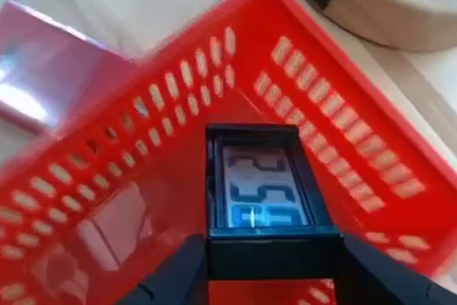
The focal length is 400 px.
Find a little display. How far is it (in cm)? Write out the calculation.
Pixel: (263, 203)
Endpoints: (224, 187), (296, 185)
Apparent span = √((296 - 224)² + (187 - 185)²) = 72 px
True span ≈ 2.1 cm
Depth = focal length · true span / apparent span = 400 · 2.1 / 72 = 11.7 cm
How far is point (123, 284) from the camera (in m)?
0.163
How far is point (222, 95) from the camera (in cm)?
17.8
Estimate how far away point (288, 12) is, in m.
0.133
